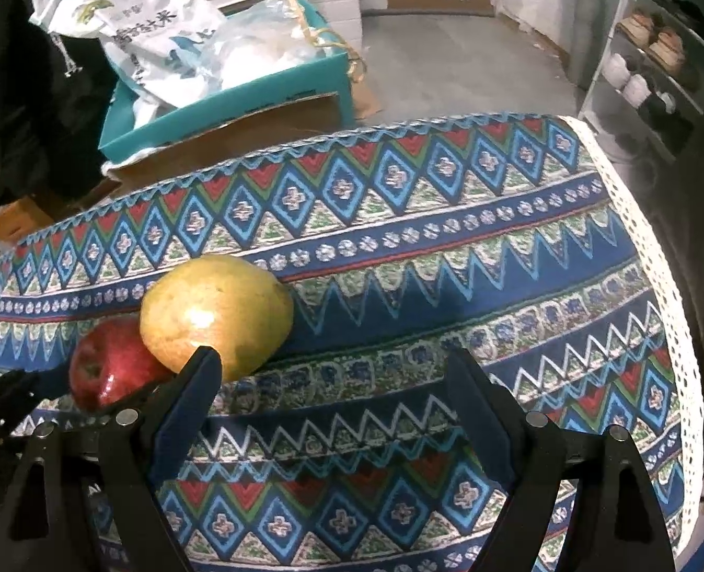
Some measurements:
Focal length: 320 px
Of point x=159, y=185 and point x=544, y=378, which has the smaller depth? Tell me briefly.

Between point x=544, y=378 and point x=159, y=185, the nearer to the camera turns out to be point x=544, y=378.

Depth estimate for point x=525, y=20, please. Tell me briefly.

Relative to the camera, point x=525, y=20 sits at a depth of 96.9 centimeters.

What distance separates point x=530, y=418 from point x=159, y=185? Tell me briefly.

The straight-line distance between point x=530, y=418 and point x=159, y=185 is 27.3 centimeters.

For point x=456, y=454 and point x=530, y=418, whose distance to the camera is larger? Tell me briefly.

From the camera's viewpoint, the farther of point x=456, y=454 and point x=530, y=418 is point x=456, y=454.

Is point x=311, y=439 further away from the camera than point x=520, y=92? Answer yes or no.

No

how far apart point x=525, y=20 and point x=544, y=378
Tell me briefly.

Straight-line distance, point x=525, y=20 to point x=544, y=378: 169.1 centimeters.

